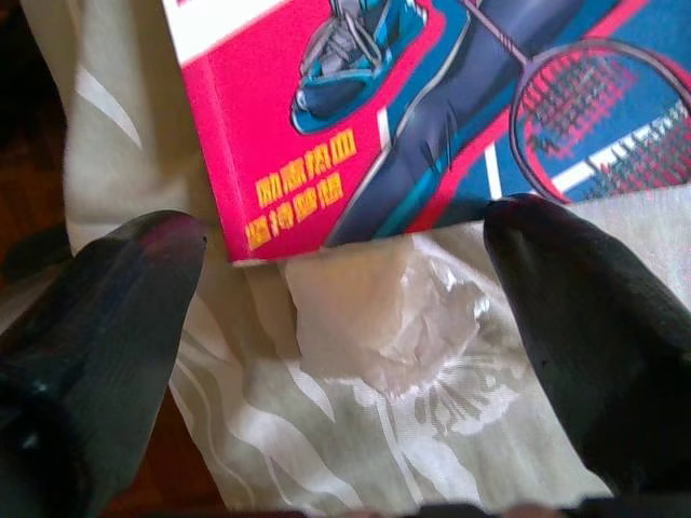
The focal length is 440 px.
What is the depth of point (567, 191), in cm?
9.9
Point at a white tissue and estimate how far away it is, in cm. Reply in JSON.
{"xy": [392, 308], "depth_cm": 10.9}
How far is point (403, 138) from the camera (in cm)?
10.1
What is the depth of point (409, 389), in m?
0.119
